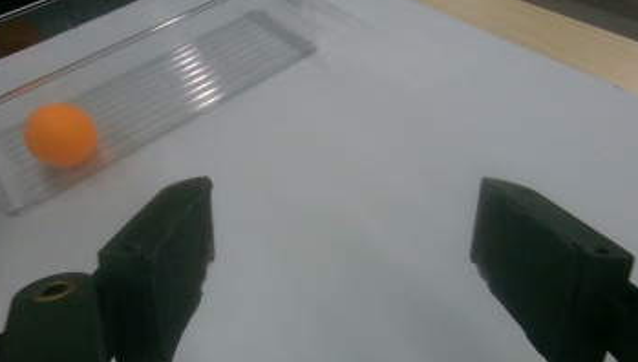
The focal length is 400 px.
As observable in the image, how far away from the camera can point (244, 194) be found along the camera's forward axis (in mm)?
243

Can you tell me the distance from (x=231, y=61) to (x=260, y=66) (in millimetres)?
28

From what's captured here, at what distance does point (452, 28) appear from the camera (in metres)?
0.334

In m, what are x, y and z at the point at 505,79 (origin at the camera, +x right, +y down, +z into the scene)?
(0.136, -0.074, 0.291)

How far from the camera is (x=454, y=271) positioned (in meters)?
0.203

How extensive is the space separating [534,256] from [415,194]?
15.7 centimetres

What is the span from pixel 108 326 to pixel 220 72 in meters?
0.278

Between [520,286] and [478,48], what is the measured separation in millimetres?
279

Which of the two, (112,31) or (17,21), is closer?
(17,21)

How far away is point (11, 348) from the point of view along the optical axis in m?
0.050

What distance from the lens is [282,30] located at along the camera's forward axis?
1.110 feet

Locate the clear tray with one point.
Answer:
(196,70)

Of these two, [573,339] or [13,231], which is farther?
[13,231]

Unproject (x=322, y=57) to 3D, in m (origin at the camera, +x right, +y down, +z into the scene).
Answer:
(0.003, -0.100, 0.321)

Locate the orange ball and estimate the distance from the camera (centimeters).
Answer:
(61, 136), 24.5 centimeters

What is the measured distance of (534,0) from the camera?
5.046ft

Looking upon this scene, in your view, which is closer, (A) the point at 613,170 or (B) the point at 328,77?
(A) the point at 613,170

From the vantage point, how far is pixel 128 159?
26.7 cm

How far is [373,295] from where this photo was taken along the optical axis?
0.199m
